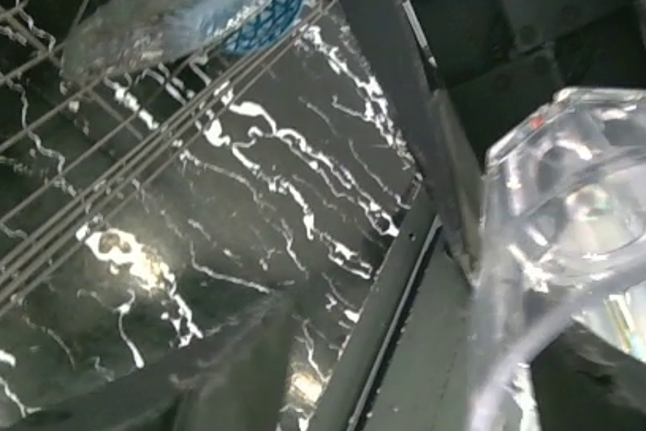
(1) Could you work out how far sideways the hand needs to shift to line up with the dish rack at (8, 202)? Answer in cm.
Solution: left: 24 cm
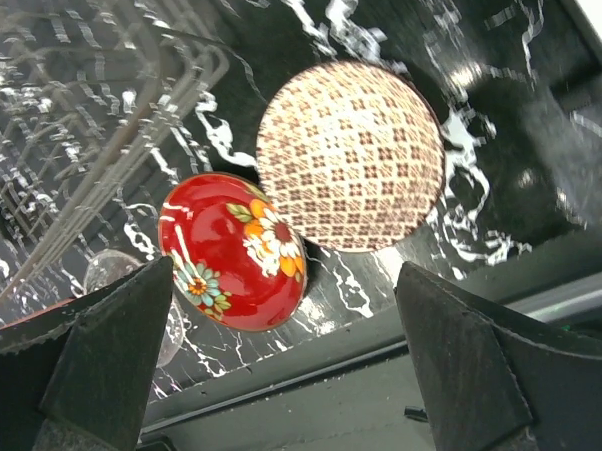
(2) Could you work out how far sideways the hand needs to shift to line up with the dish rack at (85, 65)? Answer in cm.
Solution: left: 19 cm
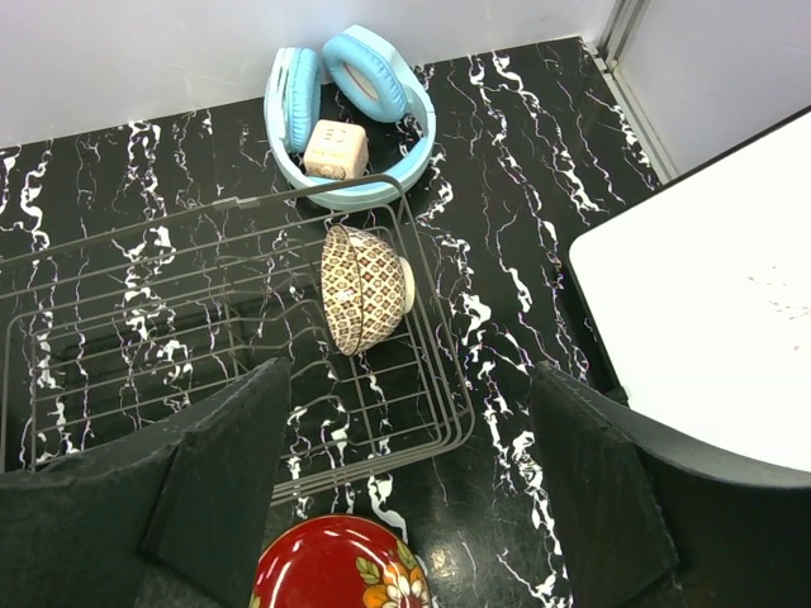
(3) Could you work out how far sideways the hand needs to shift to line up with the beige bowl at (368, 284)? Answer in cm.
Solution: left: 3 cm
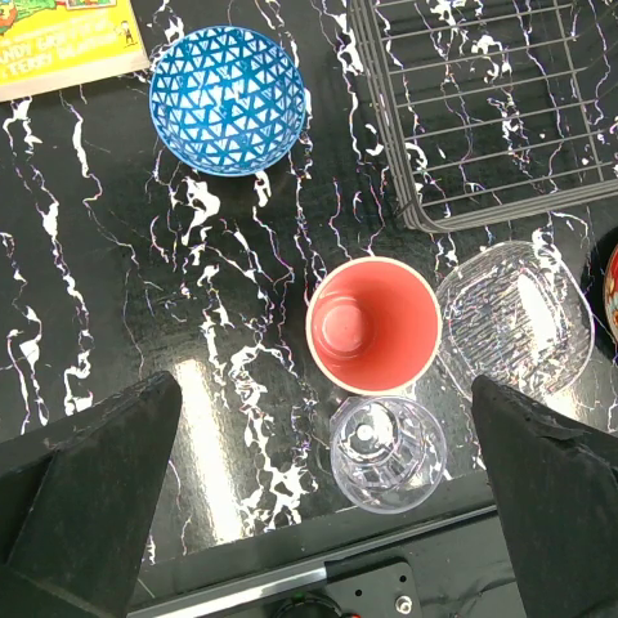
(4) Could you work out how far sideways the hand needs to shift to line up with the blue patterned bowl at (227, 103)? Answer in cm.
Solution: left: 9 cm
